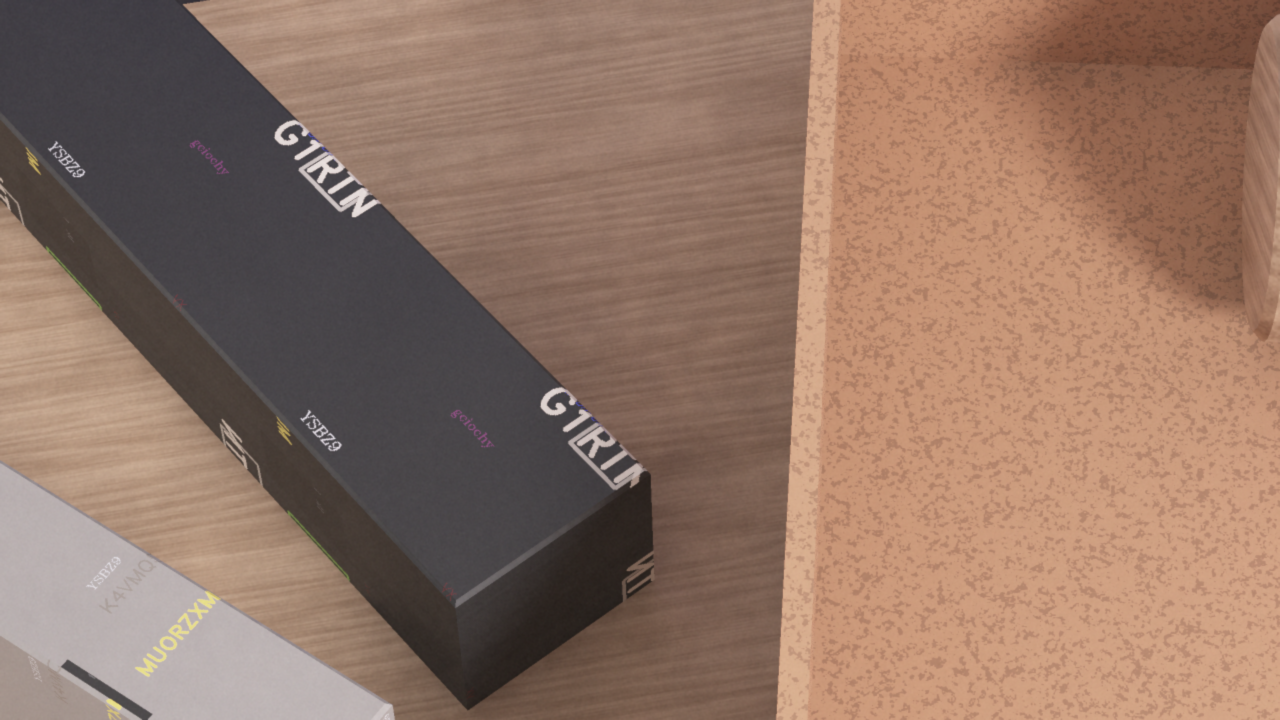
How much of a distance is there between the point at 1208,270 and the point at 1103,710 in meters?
0.104

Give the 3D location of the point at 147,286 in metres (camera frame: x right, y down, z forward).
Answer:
(-0.093, -0.014, 0.671)

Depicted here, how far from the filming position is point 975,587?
2.174 ft

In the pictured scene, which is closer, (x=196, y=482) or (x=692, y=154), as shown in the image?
(x=196, y=482)

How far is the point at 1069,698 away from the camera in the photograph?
0.648 metres

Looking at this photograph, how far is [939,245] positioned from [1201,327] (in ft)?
0.178

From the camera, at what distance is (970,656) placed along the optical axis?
0.654 meters

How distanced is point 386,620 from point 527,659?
2.9cm

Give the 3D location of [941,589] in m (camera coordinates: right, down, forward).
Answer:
(0.056, 0.043, 0.662)

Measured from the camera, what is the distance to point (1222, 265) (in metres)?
0.705

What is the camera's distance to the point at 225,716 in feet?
1.881

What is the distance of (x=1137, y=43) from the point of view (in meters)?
0.731

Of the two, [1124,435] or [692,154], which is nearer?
[1124,435]

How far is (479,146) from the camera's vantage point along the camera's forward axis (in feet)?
2.399

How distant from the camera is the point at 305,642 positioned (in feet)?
2.173

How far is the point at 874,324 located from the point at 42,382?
0.163 metres

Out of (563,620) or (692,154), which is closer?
(563,620)

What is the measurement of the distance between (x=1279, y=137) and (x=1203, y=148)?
0.250 feet

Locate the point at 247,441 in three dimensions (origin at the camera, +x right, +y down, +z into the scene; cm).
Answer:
(-7.4, 1.5, 67.3)

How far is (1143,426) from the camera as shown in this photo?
0.683 meters

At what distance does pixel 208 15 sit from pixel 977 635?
0.220m
